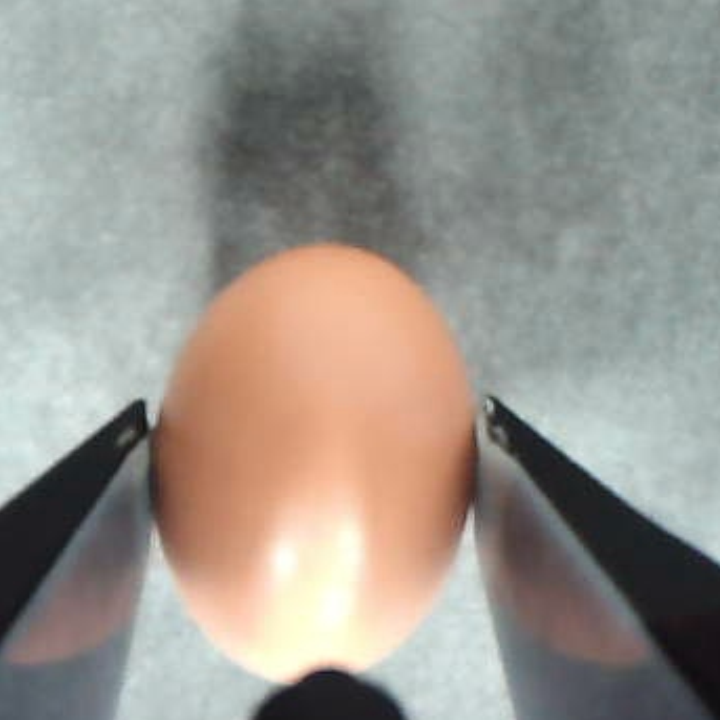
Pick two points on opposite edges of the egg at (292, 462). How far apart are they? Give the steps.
Physical span ≈ 3.9 cm
Edge pixels: (154, 462), (473, 462)
Apparent span = 473 - 154 = 319 px
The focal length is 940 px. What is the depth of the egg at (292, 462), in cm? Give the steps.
Distance from the camera = focal length · physical span / apparent span = 940 · 3.9 / 319 = 11.5 cm
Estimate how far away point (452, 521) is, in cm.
11.5
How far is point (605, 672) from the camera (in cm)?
8.7
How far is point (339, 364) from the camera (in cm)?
11.0
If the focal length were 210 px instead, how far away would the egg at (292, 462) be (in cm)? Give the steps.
Distance from the camera = focal length · physical span / apparent span = 210 · 3.9 / 319 = 2.6 cm
